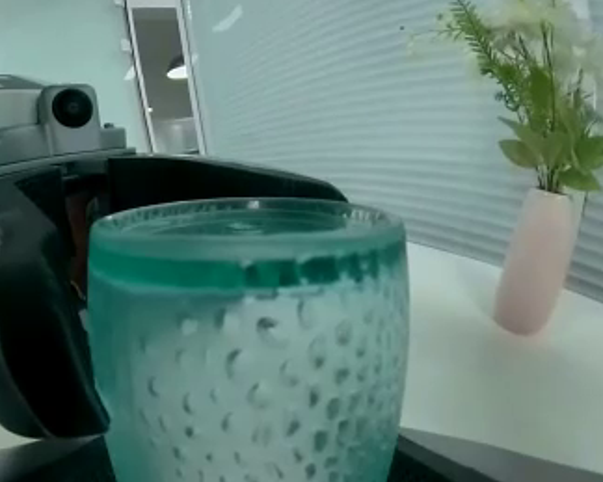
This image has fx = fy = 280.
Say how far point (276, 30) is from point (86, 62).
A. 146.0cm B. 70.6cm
A
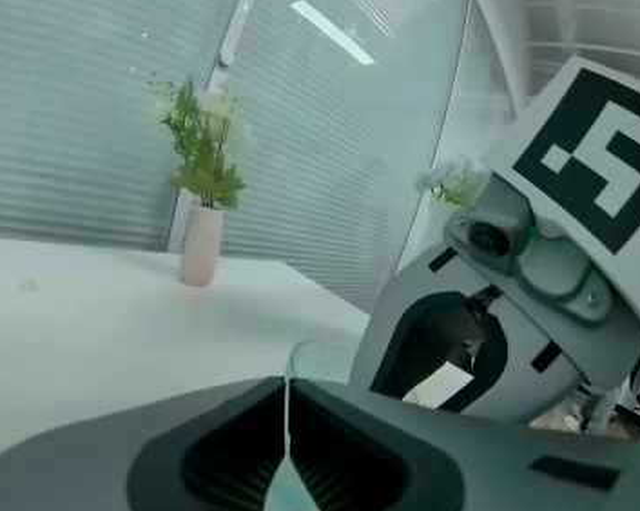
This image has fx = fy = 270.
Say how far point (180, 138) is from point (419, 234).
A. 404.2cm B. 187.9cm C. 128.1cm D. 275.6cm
C
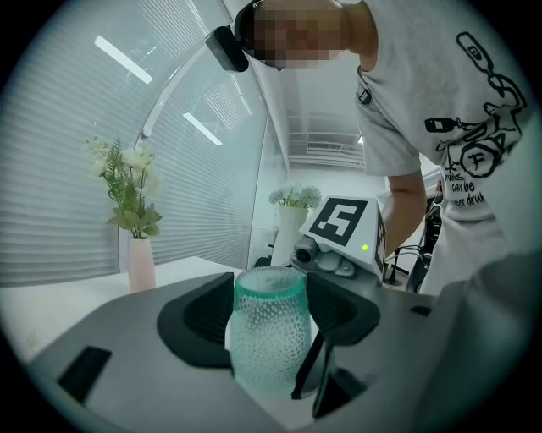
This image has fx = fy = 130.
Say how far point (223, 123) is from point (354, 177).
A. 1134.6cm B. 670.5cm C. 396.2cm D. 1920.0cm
C
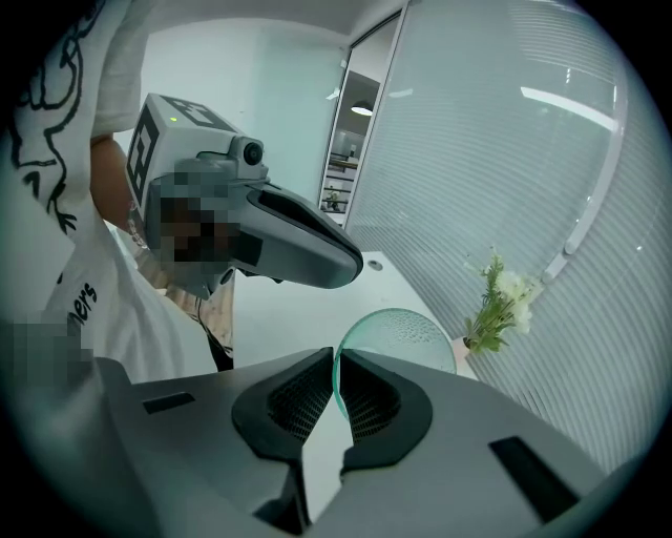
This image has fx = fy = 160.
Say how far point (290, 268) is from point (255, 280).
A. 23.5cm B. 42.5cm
B
